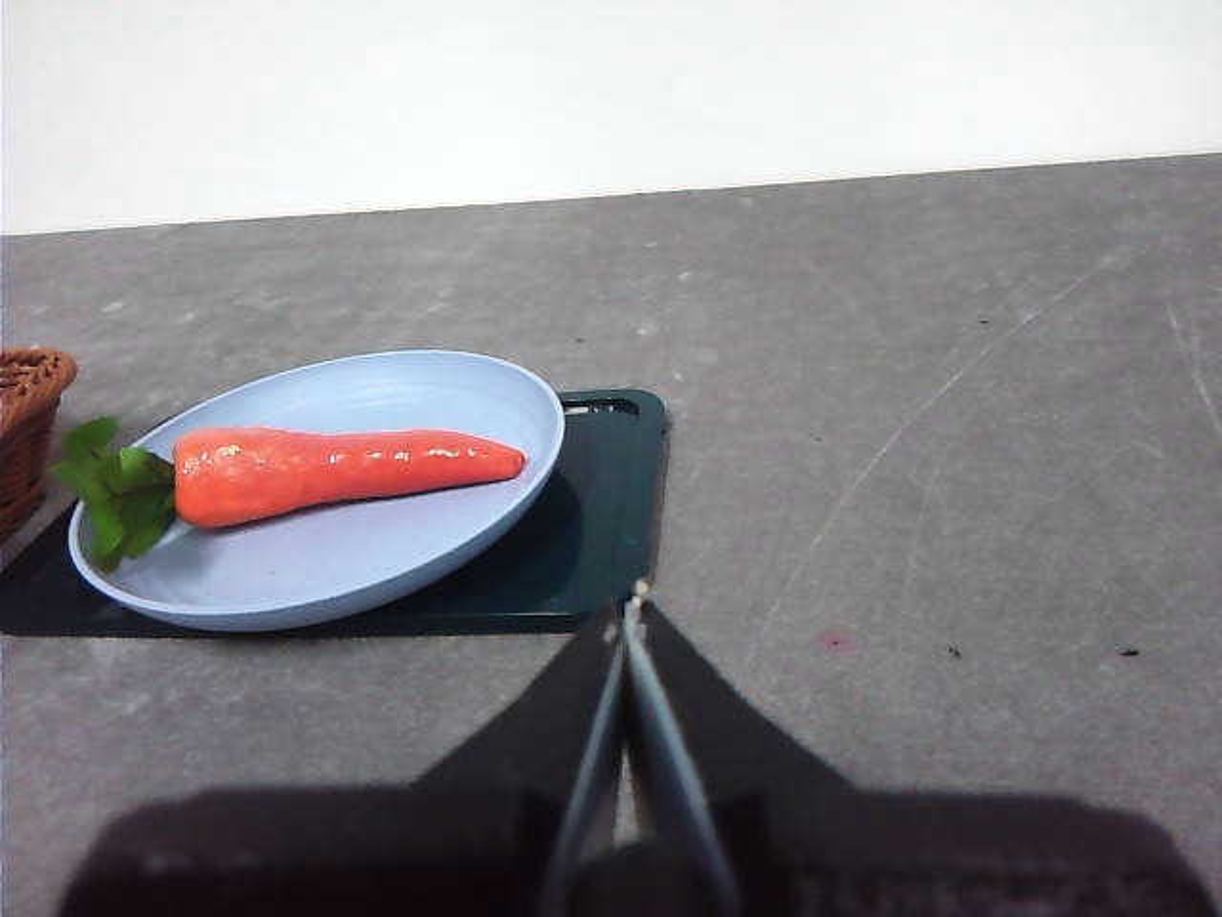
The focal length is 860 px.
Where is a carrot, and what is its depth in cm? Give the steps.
Position in the image: (235, 472)
Opposite edges: (176, 477), (508, 477)
Apparent size = 508 − 176 = 332 px
True size ≈ 12.7 cm
Depth = focal length × true size / apparent size = 860 × 12.7 / 332 = 32.9 cm
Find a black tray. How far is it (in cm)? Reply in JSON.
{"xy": [575, 554], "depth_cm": 32.6}
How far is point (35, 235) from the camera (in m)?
0.79
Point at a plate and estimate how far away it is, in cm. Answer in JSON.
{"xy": [316, 564], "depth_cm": 33.3}
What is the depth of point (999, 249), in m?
0.54
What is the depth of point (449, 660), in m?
0.29
